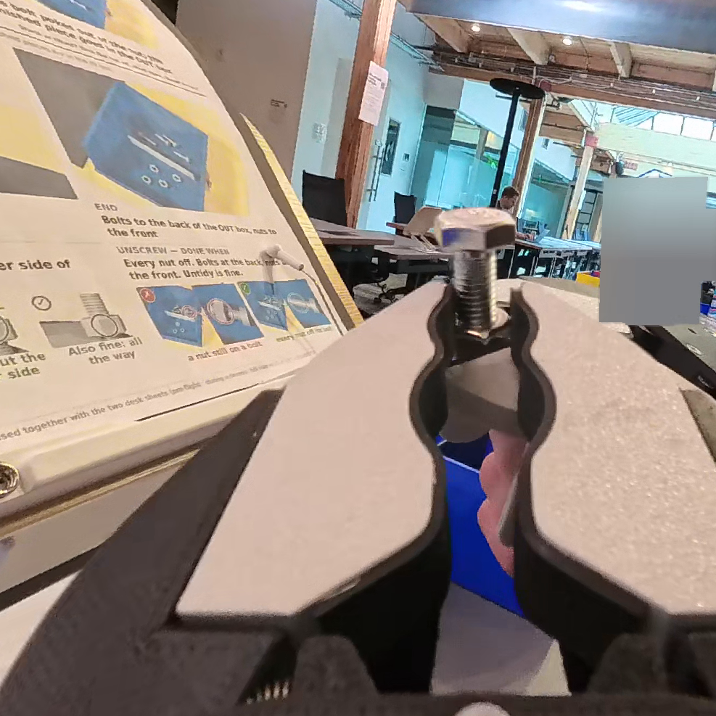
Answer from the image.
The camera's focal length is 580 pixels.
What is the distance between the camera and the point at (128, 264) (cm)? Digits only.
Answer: 30.2
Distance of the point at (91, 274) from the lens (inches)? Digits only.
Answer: 11.2
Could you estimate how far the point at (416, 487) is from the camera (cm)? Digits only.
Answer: 7.8
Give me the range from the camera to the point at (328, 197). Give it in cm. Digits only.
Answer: 416.4
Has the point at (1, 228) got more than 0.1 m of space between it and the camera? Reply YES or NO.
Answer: YES
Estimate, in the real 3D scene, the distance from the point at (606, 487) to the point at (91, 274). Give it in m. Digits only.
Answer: 0.260
